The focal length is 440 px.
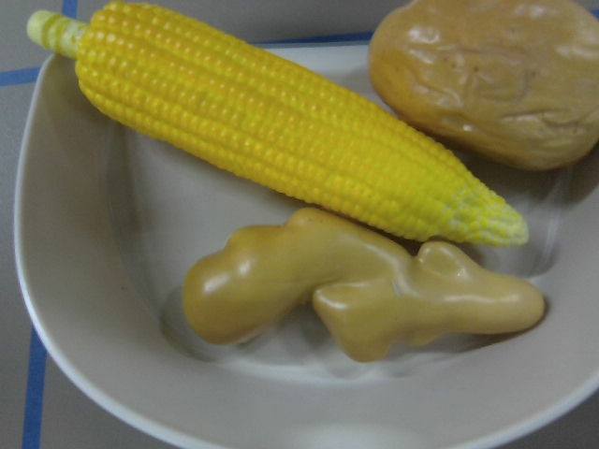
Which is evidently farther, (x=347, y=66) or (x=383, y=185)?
(x=347, y=66)

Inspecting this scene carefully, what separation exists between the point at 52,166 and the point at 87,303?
0.059 metres

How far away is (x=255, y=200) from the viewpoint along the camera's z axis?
0.636ft

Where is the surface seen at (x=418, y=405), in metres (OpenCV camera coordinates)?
(0.037, 0.056, 0.136)

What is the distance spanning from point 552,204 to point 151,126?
0.531ft

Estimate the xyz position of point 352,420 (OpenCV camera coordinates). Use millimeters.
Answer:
(16, 61, 136)

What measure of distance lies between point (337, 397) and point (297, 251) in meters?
0.054

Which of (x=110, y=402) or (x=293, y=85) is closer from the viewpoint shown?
(x=110, y=402)

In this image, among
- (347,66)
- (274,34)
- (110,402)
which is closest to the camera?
(110,402)

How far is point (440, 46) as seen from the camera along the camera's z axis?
0.148 meters

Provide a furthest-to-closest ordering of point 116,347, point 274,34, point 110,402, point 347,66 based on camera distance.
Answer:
point 274,34 > point 347,66 > point 116,347 > point 110,402

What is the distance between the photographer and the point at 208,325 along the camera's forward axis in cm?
15.4

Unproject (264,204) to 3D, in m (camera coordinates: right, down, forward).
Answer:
(-0.016, -0.010, 0.193)

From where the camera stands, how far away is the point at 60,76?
0.595ft

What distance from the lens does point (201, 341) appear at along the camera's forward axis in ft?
0.575

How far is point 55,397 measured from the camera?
211 millimetres

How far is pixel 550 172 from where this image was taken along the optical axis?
176 millimetres

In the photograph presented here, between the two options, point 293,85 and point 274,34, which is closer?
point 293,85

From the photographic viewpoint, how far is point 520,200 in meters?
0.177

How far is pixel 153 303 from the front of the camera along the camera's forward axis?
7.29 inches

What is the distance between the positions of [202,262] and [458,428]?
0.325ft

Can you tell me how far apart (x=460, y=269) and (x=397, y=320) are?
0.095 ft

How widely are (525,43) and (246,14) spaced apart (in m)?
0.153
